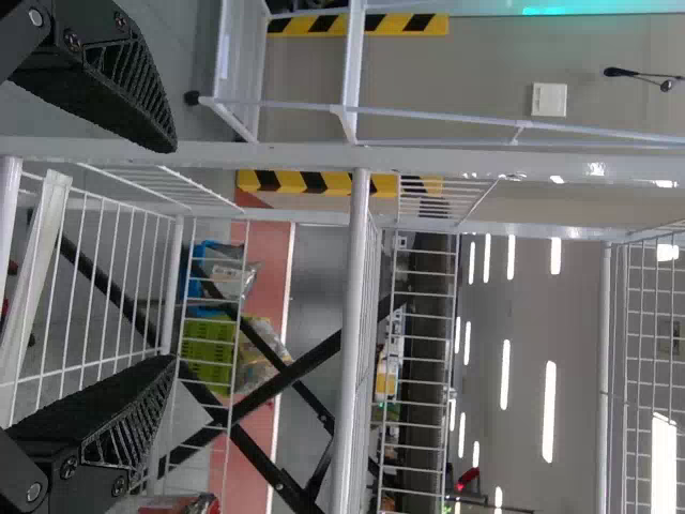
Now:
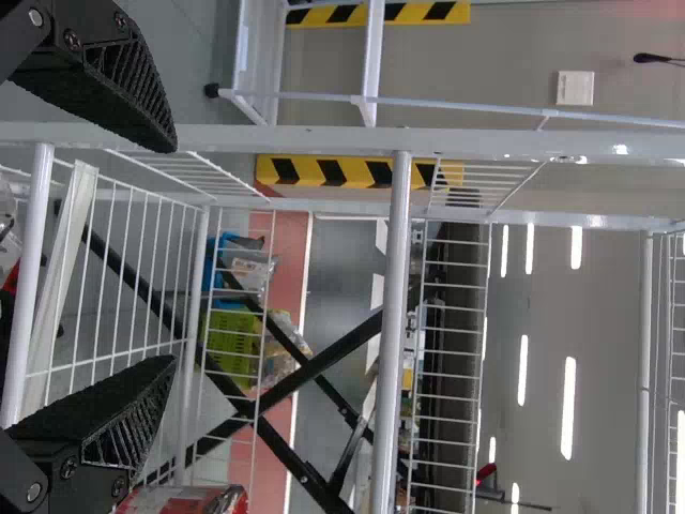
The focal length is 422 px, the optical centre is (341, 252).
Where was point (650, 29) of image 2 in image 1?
[618, 44]
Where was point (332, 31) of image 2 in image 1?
[313, 40]
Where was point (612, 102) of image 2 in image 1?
[584, 114]
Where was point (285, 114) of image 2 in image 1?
[266, 122]
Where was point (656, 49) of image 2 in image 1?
[625, 64]
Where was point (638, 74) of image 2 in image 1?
[608, 87]
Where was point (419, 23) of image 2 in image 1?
[398, 34]
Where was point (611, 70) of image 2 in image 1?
[583, 83]
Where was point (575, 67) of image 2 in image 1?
[549, 80]
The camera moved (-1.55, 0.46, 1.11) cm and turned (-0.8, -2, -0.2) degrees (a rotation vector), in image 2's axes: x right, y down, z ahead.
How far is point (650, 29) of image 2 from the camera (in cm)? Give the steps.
Match in image 1: (618, 44)
Lens distortion: small
Without the rotation = (618, 44) rotated by (0.8, 2, 0.2) degrees = (642, 32)
Shift in x = 642 - 650 = -8 px, too small to triangulate
Estimated depth: about 143.6 cm
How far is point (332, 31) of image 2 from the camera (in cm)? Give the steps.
Match in image 1: (313, 40)
Lens distortion: small
Without the rotation = (313, 40) rotated by (0.8, 2, 0.2) degrees = (328, 33)
Shift in x = 328 - 332 = -4 px, too small to triangulate
Estimated depth: about 167.7 cm
